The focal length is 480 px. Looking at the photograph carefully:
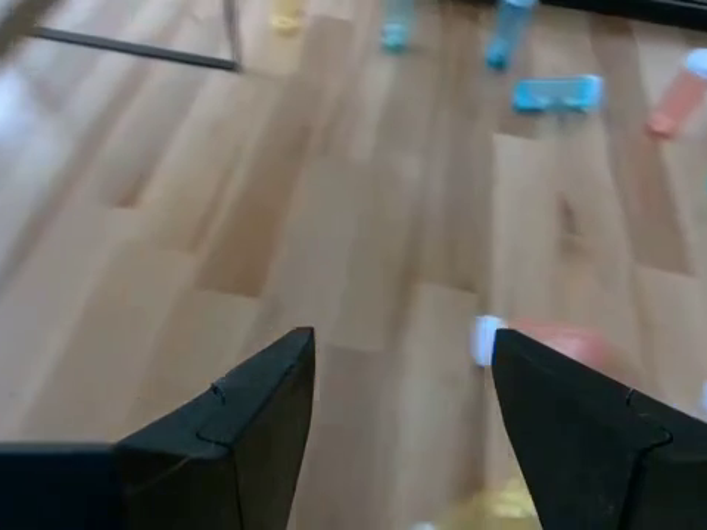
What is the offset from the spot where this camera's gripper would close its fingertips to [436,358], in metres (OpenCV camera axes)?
(0.031, 0.031, 0.147)

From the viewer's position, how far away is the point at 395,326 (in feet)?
0.871

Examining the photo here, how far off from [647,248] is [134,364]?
1.040 ft

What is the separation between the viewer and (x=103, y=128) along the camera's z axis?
334 millimetres

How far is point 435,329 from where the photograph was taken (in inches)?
10.45

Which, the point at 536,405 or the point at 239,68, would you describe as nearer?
the point at 536,405

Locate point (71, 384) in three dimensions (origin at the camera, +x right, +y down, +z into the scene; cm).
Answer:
(-13.9, 5.9, 23.8)

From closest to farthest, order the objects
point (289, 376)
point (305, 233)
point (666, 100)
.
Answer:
1. point (289, 376)
2. point (305, 233)
3. point (666, 100)

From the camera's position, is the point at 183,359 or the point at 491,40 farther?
the point at 491,40

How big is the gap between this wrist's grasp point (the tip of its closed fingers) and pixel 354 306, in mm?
162

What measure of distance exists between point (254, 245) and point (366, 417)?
0.121 metres

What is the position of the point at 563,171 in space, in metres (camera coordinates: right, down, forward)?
(0.152, -0.068, 0.340)

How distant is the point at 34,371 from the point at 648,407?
10.56 inches

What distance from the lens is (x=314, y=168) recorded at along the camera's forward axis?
1.068 feet

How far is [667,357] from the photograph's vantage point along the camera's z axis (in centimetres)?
26.4

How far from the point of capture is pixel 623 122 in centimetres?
37.4

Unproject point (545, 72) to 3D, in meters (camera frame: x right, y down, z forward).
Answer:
(0.165, -0.165, 0.403)

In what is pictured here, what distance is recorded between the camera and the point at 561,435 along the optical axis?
0.076 m

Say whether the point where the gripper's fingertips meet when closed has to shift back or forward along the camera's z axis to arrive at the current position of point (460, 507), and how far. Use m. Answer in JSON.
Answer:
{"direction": "forward", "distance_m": 0.109}

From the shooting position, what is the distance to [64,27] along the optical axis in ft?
1.289

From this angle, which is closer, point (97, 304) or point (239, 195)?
point (97, 304)

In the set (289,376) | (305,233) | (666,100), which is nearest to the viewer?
(289,376)

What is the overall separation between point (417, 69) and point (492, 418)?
284mm

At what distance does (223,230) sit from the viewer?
29.4cm

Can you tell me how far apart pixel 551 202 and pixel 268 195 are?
0.191 m

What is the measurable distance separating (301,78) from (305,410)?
334mm

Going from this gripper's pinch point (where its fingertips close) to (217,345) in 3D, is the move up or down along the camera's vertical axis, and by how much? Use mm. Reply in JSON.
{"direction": "down", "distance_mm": 22}
